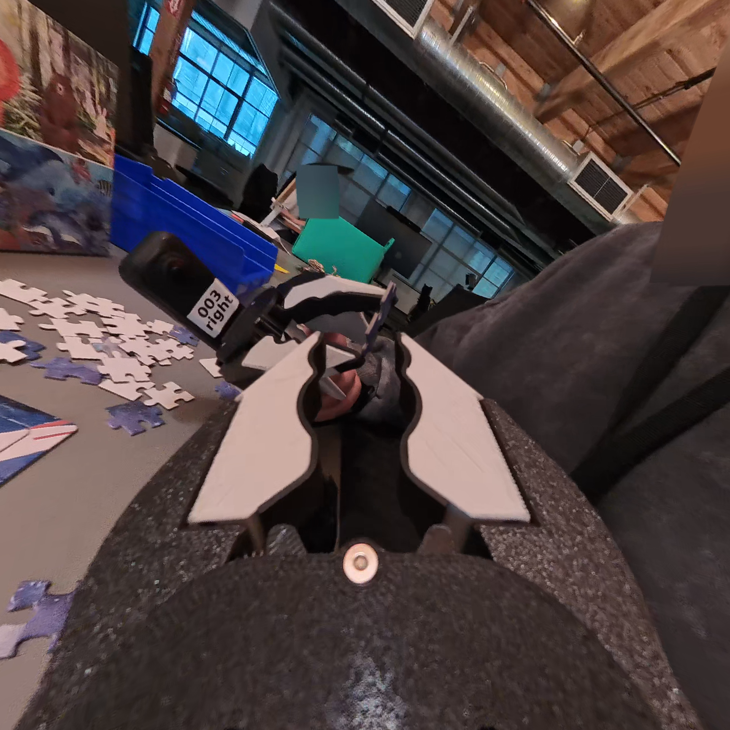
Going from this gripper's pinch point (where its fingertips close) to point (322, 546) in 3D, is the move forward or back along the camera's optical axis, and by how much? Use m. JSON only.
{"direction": "forward", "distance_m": 0.083}

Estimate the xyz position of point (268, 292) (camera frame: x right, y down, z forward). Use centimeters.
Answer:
(-7.8, -5.9, 24.9)

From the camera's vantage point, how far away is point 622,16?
2.423 meters

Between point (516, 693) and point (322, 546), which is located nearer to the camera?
point (516, 693)

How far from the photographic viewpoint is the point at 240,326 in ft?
0.805

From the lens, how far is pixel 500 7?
2.887 meters

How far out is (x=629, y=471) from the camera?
182 millimetres

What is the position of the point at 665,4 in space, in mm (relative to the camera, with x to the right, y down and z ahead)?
(2117, -2541, 2160)

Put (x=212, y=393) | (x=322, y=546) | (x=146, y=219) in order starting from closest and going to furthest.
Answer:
1. (x=322, y=546)
2. (x=212, y=393)
3. (x=146, y=219)

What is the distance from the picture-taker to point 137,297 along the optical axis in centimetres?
37.9

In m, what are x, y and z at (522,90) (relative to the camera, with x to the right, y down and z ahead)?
(1.755, -3.047, 3.402)

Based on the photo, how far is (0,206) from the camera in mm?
298

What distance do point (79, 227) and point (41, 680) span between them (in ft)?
1.472

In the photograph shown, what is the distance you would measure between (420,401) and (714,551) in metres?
0.162

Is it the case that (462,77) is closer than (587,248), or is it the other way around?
(587,248)

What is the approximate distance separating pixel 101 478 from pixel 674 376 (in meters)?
0.359

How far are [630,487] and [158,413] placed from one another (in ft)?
1.090

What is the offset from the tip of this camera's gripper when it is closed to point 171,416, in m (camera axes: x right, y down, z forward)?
(-0.163, 0.058, 0.105)

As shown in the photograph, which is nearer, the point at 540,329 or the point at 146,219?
the point at 540,329

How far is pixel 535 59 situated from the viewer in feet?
10.429

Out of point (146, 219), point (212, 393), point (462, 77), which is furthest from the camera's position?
point (462, 77)

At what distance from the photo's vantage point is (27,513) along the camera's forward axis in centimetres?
15.6

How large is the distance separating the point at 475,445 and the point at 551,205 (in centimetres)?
554.7

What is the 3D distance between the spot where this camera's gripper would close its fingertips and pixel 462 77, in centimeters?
392.3

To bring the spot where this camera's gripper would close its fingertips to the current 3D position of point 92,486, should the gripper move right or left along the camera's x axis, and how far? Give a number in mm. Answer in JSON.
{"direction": "left", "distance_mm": 162}

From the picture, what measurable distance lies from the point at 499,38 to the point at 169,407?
15.694ft

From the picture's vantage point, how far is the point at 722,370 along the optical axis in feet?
0.559
